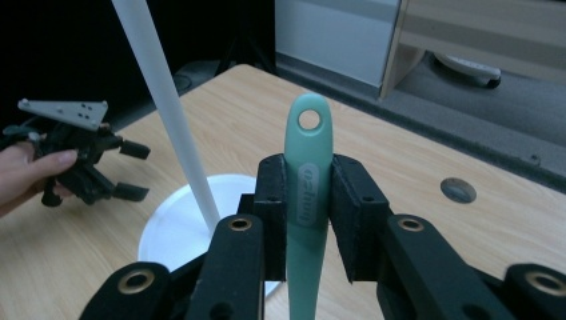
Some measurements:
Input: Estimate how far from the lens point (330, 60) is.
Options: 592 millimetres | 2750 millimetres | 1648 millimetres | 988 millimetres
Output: 1648 millimetres
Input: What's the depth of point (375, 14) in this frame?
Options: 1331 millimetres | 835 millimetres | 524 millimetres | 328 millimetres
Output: 1331 millimetres
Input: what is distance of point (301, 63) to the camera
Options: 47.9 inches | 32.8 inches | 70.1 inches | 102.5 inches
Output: 70.1 inches
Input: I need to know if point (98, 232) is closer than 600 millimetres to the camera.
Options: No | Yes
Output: Yes
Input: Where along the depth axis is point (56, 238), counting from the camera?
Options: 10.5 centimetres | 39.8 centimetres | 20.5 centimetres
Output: 39.8 centimetres
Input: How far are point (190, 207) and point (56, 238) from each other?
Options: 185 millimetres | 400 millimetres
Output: 185 millimetres
